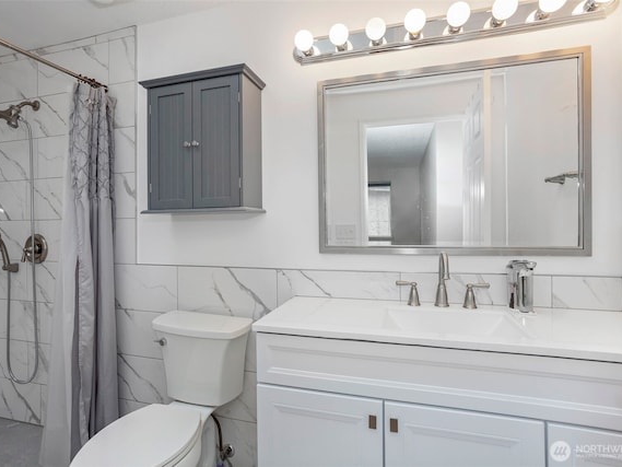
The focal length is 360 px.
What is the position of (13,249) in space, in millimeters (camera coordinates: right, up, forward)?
(-1844, -101, 2150)

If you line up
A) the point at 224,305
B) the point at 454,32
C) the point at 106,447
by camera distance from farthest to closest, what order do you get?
the point at 224,305 → the point at 454,32 → the point at 106,447

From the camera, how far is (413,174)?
1519 millimetres

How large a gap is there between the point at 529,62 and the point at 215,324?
166 centimetres

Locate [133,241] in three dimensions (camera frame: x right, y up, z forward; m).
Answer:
(-0.96, -0.04, 1.89)

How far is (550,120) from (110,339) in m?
2.19

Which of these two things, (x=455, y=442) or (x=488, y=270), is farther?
(x=488, y=270)

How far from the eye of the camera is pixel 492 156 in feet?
4.73

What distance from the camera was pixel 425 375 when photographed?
1056mm

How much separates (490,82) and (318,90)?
2.30ft

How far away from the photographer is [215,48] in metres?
1.77

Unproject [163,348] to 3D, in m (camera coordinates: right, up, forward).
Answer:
(-0.67, -0.52, 1.59)

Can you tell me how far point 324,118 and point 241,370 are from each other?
120 cm

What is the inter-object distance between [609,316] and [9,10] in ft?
9.63

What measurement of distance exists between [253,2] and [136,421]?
1905 millimetres

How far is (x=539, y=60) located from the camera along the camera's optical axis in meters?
1.39

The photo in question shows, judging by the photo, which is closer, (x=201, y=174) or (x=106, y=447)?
(x=106, y=447)

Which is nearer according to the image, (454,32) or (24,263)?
(454,32)

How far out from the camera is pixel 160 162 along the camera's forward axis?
164 centimetres

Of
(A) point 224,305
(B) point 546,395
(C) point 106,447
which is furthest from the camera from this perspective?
(A) point 224,305

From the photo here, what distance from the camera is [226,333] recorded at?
4.86 feet

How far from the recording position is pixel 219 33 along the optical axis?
5.78ft

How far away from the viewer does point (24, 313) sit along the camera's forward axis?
7.00 ft
